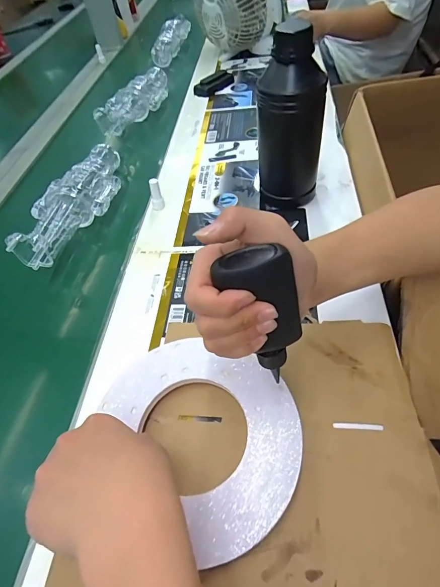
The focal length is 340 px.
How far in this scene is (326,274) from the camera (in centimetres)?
27.8

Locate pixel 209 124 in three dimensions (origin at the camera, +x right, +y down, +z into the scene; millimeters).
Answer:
(-23, -355, 714)

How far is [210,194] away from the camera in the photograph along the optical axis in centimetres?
56.7

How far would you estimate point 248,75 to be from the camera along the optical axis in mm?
843

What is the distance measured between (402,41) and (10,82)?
1.37m

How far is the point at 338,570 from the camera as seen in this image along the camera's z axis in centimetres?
26.0

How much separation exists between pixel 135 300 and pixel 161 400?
0.14 meters

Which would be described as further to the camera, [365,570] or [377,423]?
[377,423]

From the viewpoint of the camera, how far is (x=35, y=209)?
21.23 inches

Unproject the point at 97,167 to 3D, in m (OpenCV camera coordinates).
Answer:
(-0.209, -0.214, 0.580)

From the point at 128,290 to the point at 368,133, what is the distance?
0.41 metres

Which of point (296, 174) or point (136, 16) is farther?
point (136, 16)

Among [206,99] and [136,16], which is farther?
[136,16]

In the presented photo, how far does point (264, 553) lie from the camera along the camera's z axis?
27.1 centimetres

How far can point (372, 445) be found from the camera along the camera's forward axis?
31.0 cm

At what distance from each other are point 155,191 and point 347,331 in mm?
350

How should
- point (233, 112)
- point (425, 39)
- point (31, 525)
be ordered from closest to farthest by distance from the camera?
point (31, 525)
point (233, 112)
point (425, 39)

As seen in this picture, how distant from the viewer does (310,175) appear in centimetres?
48.3

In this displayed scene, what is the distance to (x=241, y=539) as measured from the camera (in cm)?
26.2

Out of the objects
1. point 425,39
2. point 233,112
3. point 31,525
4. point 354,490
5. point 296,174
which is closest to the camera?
point 31,525

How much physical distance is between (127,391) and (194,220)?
0.29m

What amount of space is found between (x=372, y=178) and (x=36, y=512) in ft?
1.66

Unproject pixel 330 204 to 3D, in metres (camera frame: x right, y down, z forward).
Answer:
(0.167, -0.135, 0.513)
